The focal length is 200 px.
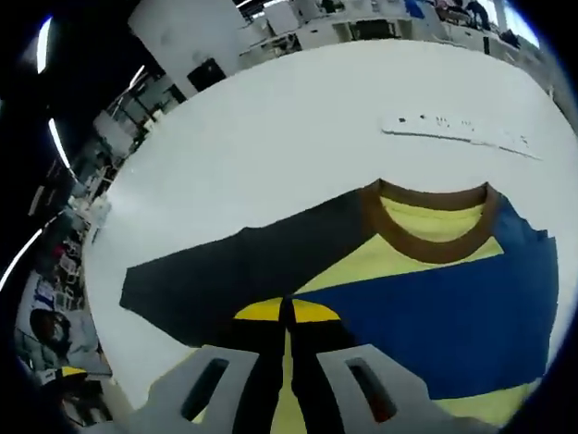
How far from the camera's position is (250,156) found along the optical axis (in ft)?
0.95

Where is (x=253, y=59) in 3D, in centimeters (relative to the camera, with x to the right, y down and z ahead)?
(-45.4, -204.7, 191.4)

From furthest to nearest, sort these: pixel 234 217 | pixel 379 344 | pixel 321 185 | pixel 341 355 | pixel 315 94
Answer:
1. pixel 315 94
2. pixel 234 217
3. pixel 321 185
4. pixel 379 344
5. pixel 341 355

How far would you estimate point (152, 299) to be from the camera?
22.8cm

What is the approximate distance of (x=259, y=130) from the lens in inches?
12.65

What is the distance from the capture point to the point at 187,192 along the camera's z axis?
12.66 inches

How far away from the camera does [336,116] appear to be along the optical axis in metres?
0.26

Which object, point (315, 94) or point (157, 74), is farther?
point (157, 74)

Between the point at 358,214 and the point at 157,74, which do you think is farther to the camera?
the point at 157,74

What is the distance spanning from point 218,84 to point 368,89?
0.81 meters

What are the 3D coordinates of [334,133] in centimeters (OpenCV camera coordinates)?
(6.1, -11.2, 24.2)

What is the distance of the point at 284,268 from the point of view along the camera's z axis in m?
0.17

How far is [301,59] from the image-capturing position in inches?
19.50

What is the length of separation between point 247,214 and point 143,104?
19.945ft

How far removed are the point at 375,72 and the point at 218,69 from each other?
95.91 inches

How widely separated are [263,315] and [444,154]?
23.4cm

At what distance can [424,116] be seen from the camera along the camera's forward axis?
19.6cm

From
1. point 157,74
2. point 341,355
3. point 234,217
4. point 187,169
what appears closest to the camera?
point 341,355

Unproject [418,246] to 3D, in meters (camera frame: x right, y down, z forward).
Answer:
(0.105, 0.024, 0.133)

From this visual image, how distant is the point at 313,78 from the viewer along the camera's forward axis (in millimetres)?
369

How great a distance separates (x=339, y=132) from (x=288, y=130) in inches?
3.40

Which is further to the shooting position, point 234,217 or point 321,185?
point 234,217

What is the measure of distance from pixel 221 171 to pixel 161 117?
4.227ft
